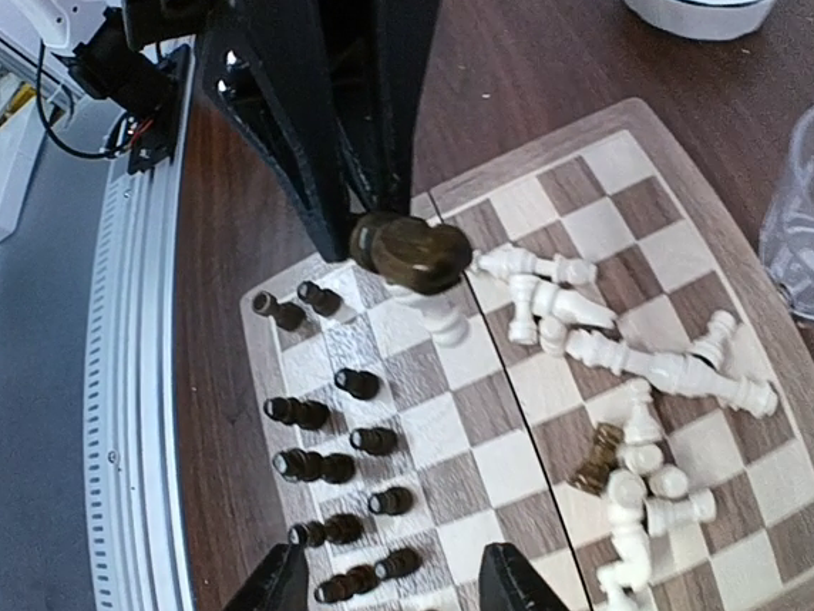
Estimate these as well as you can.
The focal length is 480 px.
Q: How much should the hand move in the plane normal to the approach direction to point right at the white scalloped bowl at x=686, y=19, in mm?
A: right by 200, up by 170
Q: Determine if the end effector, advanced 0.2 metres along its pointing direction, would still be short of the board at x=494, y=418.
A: no
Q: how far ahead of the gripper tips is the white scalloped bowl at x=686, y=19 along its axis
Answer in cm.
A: 23.7
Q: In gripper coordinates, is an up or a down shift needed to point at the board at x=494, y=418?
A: down
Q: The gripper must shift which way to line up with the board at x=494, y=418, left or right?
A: right
